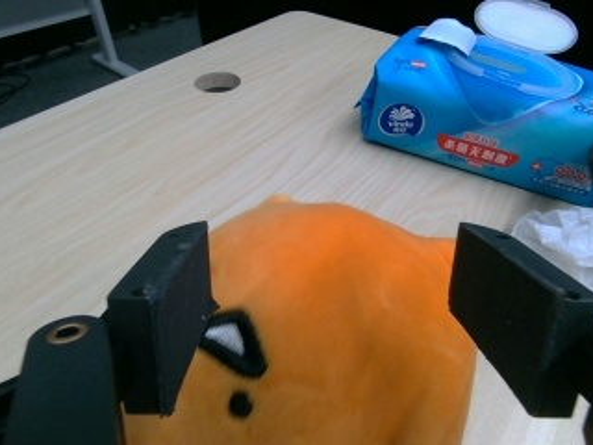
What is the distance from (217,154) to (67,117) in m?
0.159

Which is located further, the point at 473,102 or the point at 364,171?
the point at 364,171

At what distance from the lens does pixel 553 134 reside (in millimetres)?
279

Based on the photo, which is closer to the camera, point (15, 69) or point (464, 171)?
point (464, 171)

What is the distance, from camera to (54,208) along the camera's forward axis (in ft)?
0.957

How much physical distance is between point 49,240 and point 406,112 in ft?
0.909

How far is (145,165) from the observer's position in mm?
329

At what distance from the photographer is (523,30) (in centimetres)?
35.4

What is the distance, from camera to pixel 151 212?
291 mm

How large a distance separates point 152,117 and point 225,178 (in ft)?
0.392

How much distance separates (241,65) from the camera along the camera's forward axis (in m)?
0.465

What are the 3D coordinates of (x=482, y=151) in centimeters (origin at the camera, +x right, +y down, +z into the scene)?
(14.3, -5.5, 30.7)

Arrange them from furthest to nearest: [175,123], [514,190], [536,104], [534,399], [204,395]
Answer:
[175,123], [514,190], [536,104], [204,395], [534,399]

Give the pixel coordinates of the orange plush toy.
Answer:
(340,316)

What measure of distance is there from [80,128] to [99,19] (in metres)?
1.819

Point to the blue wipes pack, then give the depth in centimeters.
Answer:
[499,112], 28.9 centimeters

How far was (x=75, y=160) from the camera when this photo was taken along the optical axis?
1.089 feet

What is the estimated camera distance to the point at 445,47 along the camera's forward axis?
0.318 metres

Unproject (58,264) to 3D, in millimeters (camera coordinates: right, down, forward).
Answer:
(-152, 27, 256)
